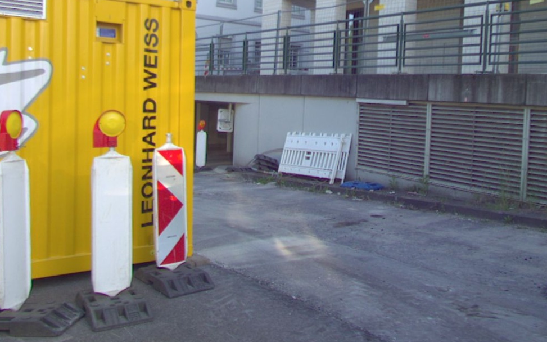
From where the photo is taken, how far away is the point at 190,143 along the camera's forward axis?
547 centimetres

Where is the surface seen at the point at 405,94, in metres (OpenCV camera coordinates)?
(2.55, -1.43, 10.64)

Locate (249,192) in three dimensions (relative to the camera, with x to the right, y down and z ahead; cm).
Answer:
(-51, 45, 1234)

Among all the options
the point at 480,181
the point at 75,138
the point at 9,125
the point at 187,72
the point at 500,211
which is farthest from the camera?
the point at 480,181

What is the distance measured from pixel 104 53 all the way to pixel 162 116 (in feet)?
2.58

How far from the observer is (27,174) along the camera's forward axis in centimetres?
424

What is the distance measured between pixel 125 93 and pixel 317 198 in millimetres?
6347

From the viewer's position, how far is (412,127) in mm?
10741

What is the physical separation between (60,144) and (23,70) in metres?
0.69

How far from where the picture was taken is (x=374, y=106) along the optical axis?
38.0 ft

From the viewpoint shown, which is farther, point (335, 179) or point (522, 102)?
point (335, 179)

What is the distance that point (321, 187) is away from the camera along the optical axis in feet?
39.5

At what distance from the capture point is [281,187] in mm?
13092

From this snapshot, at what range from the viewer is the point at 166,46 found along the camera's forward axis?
546 cm

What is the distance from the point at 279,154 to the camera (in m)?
14.5

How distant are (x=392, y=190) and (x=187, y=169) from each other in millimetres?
6795

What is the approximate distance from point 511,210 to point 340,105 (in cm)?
493

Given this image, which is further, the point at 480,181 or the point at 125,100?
the point at 480,181

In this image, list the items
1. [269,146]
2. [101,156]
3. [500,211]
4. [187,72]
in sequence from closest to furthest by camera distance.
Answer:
[101,156], [187,72], [500,211], [269,146]

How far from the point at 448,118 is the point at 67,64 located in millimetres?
7048

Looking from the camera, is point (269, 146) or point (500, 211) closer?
point (500, 211)

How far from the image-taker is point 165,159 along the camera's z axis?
197 inches

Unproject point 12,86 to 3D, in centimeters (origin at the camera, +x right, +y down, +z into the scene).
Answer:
(-217, -69, 475)
